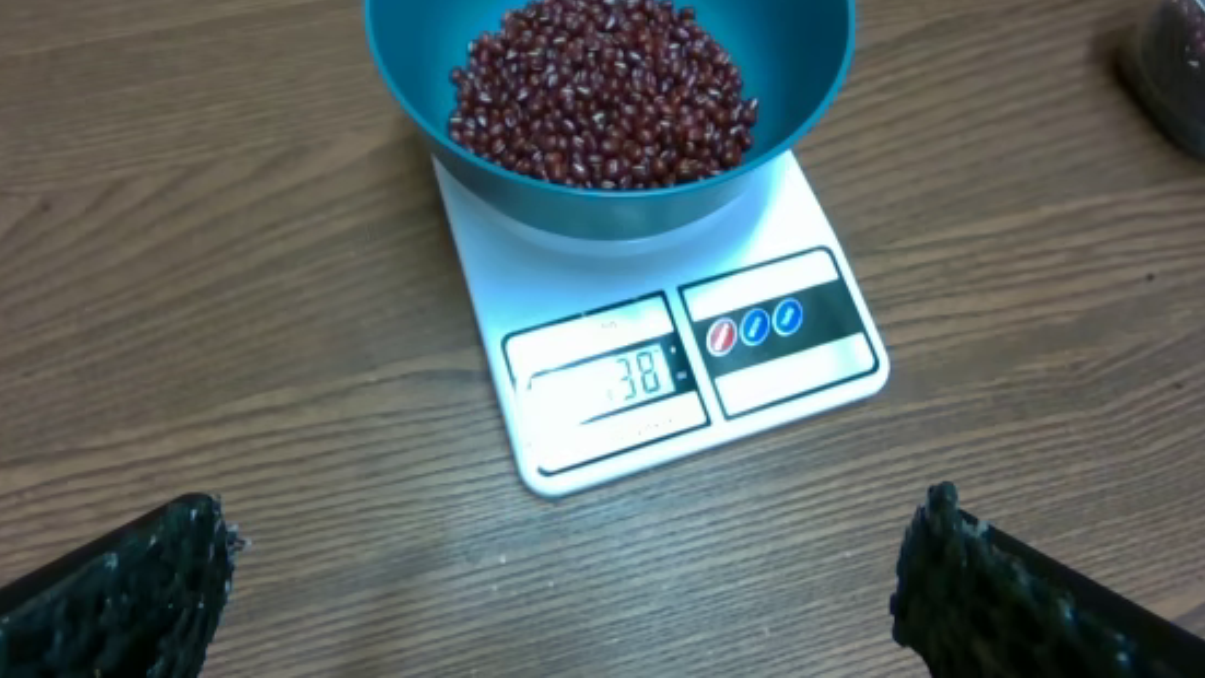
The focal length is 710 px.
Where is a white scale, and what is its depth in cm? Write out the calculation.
Location: (674, 340)
Edges: (482, 335), (833, 236)
Size in pixels = √((833 − 482)² + (335 − 236)²) = 365 px
Actual size ≈ 15.1 cm
Distance from the camera = focal length × actual size ÷ size in pixels = 710 × 15.1 ÷ 365 = 29.4 cm
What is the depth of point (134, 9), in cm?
36.8
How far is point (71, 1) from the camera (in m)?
0.37
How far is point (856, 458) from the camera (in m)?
0.28
